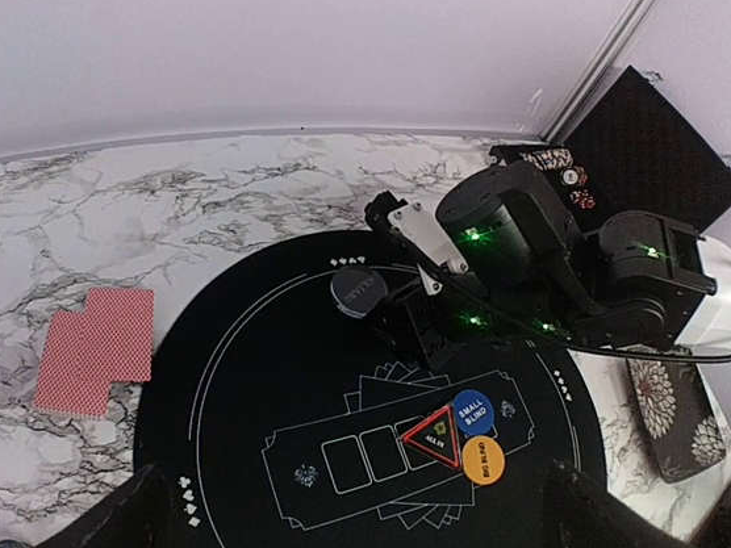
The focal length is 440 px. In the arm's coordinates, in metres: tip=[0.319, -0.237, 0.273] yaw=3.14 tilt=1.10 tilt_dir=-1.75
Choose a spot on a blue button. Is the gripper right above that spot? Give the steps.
Blue button: pixel (472, 408)
Spot straight below the gripper: (249, 531)
Gap right in the picture ≈ 0.208 m
Gap up in the picture ≈ 0.120 m
Picture right, in the arm's axes = (cos(yaw), sin(yaw)) = (cos(3.14), sin(3.14)) = (-1.000, 0.002)
Picture up, in the arm's axes = (-sin(yaw), cos(yaw)) = (-0.002, -1.000)
Move = gap right × picture right + gap up × picture up = 0.208 × (-1.000, 0.002) + 0.120 × (-0.002, -1.000) = (-0.208, -0.120) m
New position = tip + move = (0.319, -0.237) + (-0.208, -0.120) = (0.111, -0.357) m
Distance to move = √((-0.208)² + (-0.120)²) = 0.240 m
Lined up (within 0.02 m)? 0.240 ≥ 0.02, so no
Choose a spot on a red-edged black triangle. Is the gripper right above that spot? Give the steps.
Red-edged black triangle: pixel (431, 436)
Spot straight below the gripper: (249, 531)
Gap right in the picture ≈ 0.160 m
Gap up in the picture ≈ 0.090 m
Picture right, in the arm's axes = (cos(yaw), sin(yaw)) = (cos(3.14), sin(3.14)) = (-1.000, 0.002)
Picture up, in the arm's axes = (-sin(yaw), cos(yaw)) = (-0.002, -1.000)
Move = gap right × picture right + gap up × picture up = 0.160 × (-1.000, 0.002) + 0.090 × (-0.002, -1.000) = (-0.160, -0.090) m
New position = tip + move = (0.319, -0.237) + (-0.160, -0.090) = (0.159, -0.327) m
Distance to move = √((-0.160)² + (-0.090)²) = 0.184 m
Lined up (within 0.02 m)? 0.184 ≥ 0.02, so no
